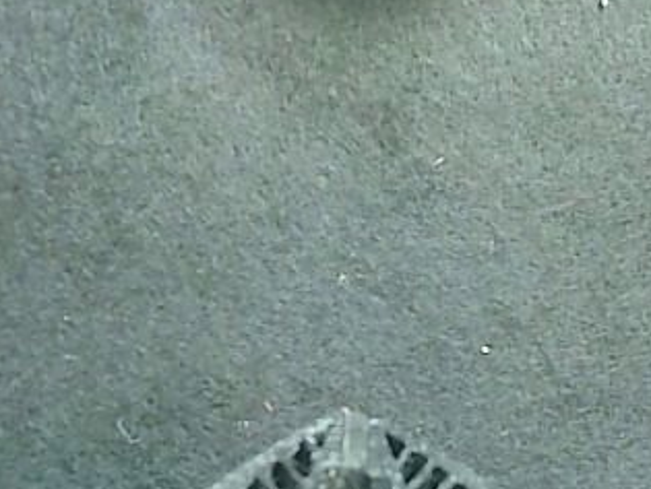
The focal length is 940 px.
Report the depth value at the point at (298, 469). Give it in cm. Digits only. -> 11.7
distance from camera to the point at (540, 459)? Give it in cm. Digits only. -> 16.1
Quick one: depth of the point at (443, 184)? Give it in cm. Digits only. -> 17.6
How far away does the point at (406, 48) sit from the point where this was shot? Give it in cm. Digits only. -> 18.5
